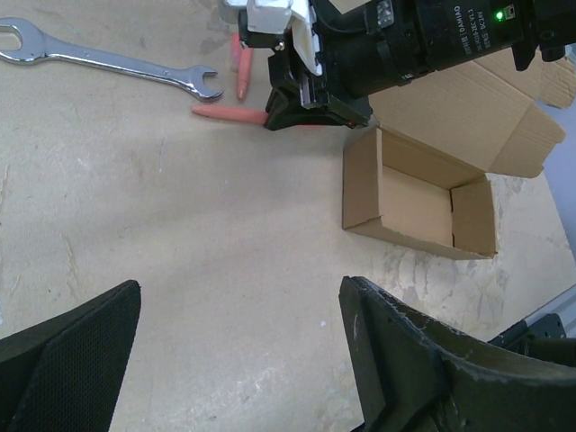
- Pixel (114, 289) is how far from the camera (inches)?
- ~5.0 in
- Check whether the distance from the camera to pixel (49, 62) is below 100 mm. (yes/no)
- no
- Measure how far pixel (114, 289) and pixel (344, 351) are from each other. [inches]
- ~10.9 in
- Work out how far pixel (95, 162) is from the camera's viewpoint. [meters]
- ~0.276 m
